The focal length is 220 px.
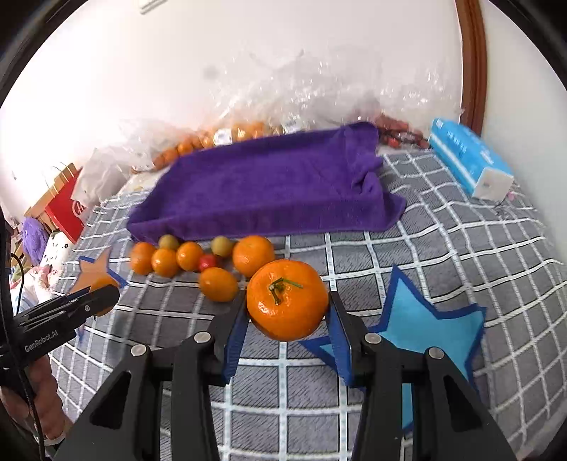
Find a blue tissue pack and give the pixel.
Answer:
(471, 160)

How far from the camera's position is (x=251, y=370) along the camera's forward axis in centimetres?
14.4

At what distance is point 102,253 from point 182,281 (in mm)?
216

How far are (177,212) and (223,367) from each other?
0.29m

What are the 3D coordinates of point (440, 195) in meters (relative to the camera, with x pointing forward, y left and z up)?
(0.233, -0.201, 0.060)

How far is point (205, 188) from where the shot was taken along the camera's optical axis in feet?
1.10

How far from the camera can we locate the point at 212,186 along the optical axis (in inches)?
13.20

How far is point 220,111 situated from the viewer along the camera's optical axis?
42.8 centimetres

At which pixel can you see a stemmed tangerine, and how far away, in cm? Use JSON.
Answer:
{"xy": [287, 300], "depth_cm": 9.5}

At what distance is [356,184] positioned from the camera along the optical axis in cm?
25.4

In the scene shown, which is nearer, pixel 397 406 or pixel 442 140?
pixel 397 406

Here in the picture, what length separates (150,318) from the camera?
0.608 ft

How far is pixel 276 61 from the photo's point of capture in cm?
37.3

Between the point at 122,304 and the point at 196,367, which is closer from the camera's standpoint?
the point at 196,367

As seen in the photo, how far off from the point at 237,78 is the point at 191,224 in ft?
1.18

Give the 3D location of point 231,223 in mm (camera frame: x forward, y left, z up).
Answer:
(234, 62, 19)

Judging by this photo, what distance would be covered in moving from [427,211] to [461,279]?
95 millimetres

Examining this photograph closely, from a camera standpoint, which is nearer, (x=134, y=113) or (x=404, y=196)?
(x=404, y=196)

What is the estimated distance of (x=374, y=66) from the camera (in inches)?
14.24
